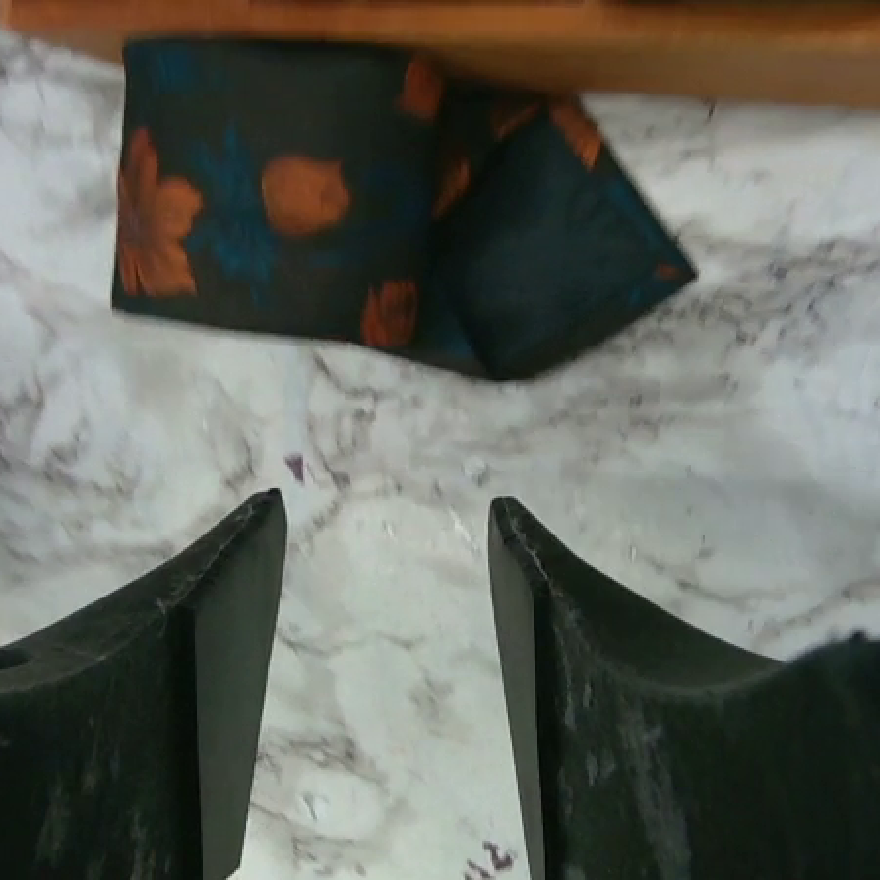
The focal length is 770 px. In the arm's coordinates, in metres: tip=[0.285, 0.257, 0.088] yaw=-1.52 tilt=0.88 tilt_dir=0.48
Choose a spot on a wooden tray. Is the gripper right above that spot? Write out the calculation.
Wooden tray: at (772, 65)
Going straight down, the gripper lands at: (515, 460)
Offset right in the picture ≈ 0.065 m
Offset up in the picture ≈ 0.084 m
Picture right, in the arm's axes = (cos(yaw), sin(yaw)) = (cos(-1.52), sin(-1.52)) = (0.051, -0.999)
Picture up, in the arm's axes = (-sin(yaw), cos(yaw)) = (0.999, 0.051)
Move = offset right × picture right + offset up × picture up = 0.065 × (0.051, -0.999) + 0.084 × (0.999, 0.051) = (0.087, -0.061) m
Target = tip + move = (0.285, 0.257) + (0.087, -0.061) = (0.372, 0.196) m
Length of the move = √(0.087² + (-0.061)²) = 0.106 m
Lined up (within 0.02 m)? 0.106 ≥ 0.02, so no
